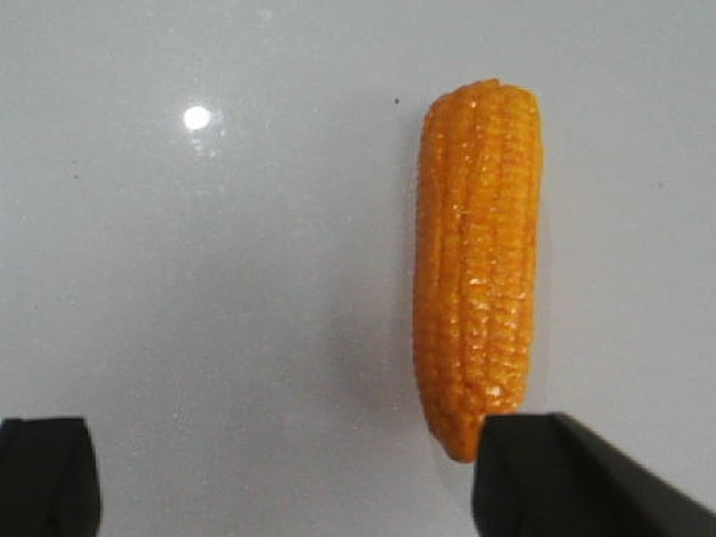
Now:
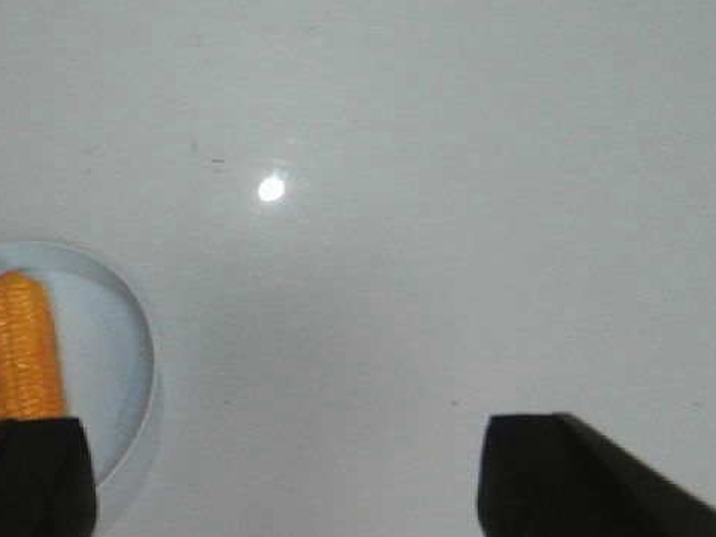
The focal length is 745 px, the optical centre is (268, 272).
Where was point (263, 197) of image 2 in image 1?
out of view
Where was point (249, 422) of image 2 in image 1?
[109, 194]
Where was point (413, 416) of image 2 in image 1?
[335, 131]
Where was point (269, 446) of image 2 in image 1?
[142, 218]
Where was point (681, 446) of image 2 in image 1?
[710, 79]
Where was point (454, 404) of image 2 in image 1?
[388, 102]
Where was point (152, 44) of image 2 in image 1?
out of view
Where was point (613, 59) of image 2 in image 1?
out of view
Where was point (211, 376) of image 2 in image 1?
[44, 149]
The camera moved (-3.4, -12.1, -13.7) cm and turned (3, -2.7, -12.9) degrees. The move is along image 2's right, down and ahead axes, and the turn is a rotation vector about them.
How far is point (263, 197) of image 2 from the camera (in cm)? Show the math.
Same point in image 1: out of view, so can't triangulate
Estimated depth ≈ 51.8 cm
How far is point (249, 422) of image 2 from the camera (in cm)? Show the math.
Same point in image 1: (109, 194)
Lens distortion: small
Without the rotation = (109, 194) rotated by (-3, 2.7, 12.9) degrees = (163, 204)
Shift in y = 204 − 422 = -218 px
Pixels from centre = 204 − 272 = -68 px
Depth = (focal length × move down − pixels from centre × move ahead) ÷ shift = (745 × (-12.1) − (-68) × (-13.7)) ÷ (-218) = (-9014.5 − 931.6) ÷ (-218) = -9946.1 ÷ (-218) = 45.6 cm
